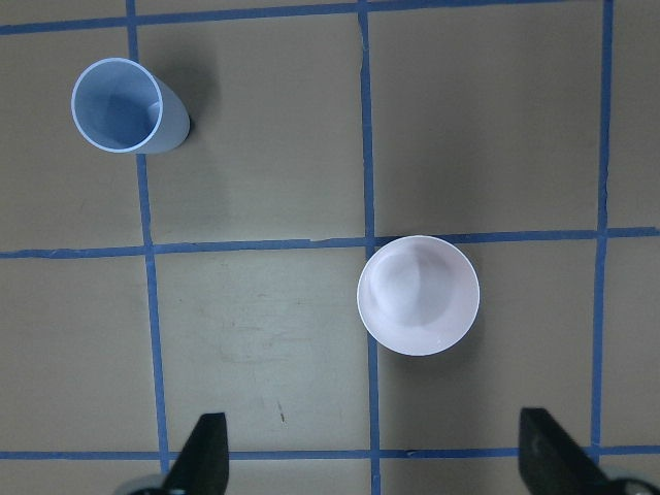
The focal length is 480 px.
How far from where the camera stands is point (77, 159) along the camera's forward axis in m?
0.514

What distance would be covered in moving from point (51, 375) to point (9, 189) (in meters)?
0.213

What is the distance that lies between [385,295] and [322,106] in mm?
209

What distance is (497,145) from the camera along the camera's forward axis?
491 millimetres

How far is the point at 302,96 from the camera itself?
495 millimetres

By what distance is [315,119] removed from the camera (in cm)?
49.7

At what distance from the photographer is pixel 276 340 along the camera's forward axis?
1.723ft

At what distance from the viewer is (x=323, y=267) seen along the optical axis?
0.514 metres

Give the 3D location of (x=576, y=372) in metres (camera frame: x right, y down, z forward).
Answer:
(0.262, 0.132, 0.512)

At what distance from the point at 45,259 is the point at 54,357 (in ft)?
0.366

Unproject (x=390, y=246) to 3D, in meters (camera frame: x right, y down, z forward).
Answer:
(0.057, -0.002, 0.474)

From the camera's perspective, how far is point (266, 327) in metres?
0.524

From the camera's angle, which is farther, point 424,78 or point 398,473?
point 398,473

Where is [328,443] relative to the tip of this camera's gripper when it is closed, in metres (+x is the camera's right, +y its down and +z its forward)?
(-0.017, 0.160, 0.375)

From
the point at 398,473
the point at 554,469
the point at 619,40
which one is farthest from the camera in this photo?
the point at 398,473

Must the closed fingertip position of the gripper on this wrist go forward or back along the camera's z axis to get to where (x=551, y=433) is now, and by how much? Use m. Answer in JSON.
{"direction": "back", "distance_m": 0.033}

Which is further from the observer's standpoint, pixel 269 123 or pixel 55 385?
pixel 55 385

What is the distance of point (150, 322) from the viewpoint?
0.530 metres

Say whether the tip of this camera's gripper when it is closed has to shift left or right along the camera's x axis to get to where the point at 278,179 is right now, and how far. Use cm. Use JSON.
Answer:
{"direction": "left", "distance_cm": 6.9}

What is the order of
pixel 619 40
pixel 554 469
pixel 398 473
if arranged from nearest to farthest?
pixel 554 469
pixel 619 40
pixel 398 473

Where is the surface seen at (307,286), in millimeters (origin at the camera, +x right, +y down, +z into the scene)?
(-27, 40, 517)

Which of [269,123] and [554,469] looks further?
[269,123]

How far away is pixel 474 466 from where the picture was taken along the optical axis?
52.9 cm

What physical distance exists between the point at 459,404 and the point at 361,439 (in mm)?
115

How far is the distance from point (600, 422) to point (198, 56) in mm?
580

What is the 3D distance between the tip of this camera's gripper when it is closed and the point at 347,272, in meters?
0.354

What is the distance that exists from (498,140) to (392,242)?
0.155 m
